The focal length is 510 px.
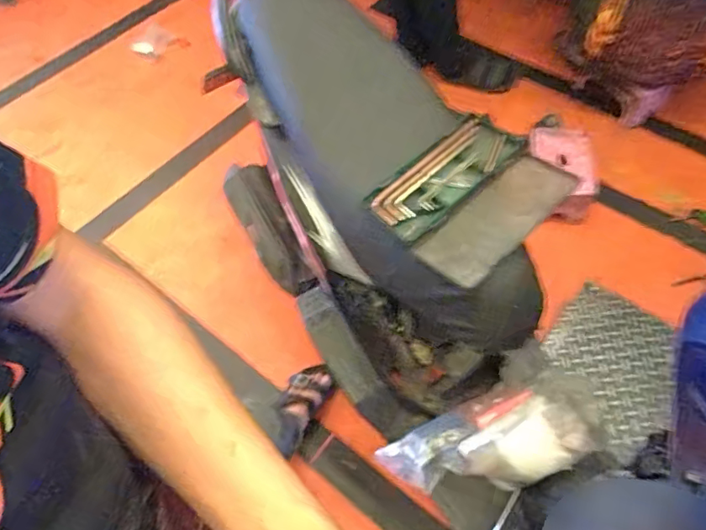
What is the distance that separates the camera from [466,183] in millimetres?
741

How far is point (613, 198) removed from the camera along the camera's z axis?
1778mm

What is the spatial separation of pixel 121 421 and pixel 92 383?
0.03 meters

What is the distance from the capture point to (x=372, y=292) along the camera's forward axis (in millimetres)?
853

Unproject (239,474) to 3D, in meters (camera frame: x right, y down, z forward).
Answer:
(-0.068, 0.126, 0.307)

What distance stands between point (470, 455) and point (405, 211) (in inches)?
19.96

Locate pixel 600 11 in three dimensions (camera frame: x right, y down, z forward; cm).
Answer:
(77.7, -79.6, 159.7)

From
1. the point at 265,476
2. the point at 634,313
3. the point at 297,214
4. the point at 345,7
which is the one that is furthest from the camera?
the point at 634,313

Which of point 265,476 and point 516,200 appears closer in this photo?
point 265,476

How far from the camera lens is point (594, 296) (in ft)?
5.10

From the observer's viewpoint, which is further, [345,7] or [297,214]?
[345,7]

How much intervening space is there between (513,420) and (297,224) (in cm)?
51.4

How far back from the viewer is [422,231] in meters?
0.69

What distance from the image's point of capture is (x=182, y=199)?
167.5 cm

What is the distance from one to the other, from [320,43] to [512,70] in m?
1.18

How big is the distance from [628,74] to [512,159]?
1390 mm

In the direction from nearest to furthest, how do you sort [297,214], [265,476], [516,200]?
[265,476] → [516,200] → [297,214]

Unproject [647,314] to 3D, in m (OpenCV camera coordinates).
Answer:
(0.856, 0.143, 1.490)

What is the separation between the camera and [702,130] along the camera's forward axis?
1921 millimetres

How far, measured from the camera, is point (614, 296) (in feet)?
5.07

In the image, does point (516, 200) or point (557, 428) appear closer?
point (516, 200)

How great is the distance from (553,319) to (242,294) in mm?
989

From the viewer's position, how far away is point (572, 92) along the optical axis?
80.03 inches
